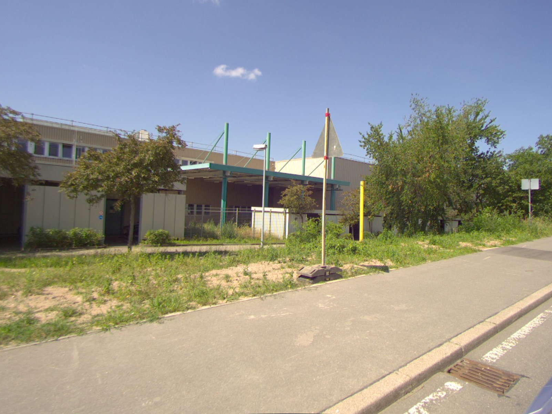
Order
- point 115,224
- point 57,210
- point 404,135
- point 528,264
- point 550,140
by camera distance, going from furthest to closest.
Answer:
point 550,140 → point 115,224 → point 404,135 → point 57,210 → point 528,264

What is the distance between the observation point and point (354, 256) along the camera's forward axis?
26.2 feet

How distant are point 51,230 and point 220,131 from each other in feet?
54.3

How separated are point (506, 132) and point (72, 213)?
73.3ft

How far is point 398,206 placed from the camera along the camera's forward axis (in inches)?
651

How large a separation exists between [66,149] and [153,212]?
2891 cm

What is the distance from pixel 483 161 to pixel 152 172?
53.8ft

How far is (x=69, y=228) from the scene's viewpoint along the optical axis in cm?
1646

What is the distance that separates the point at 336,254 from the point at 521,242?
27.7ft

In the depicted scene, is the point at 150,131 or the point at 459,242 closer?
the point at 459,242

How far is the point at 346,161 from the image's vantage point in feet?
141

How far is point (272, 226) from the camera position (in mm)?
26288

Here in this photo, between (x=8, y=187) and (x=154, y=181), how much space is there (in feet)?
37.8

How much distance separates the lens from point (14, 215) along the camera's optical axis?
19289 millimetres

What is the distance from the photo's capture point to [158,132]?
14253mm

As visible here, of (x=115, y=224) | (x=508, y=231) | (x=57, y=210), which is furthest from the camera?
(x=115, y=224)

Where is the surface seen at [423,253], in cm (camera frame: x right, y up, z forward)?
(365, -110, 831)

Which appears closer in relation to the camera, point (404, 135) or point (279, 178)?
point (404, 135)

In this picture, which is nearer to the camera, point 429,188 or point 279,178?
point 429,188

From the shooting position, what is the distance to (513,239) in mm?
12077

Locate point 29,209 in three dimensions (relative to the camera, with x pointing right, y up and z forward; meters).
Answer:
(-10.81, -0.11, 15.53)

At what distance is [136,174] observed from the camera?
12.4m

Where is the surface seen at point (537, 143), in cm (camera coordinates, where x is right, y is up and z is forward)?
(2967, 693, 3751)
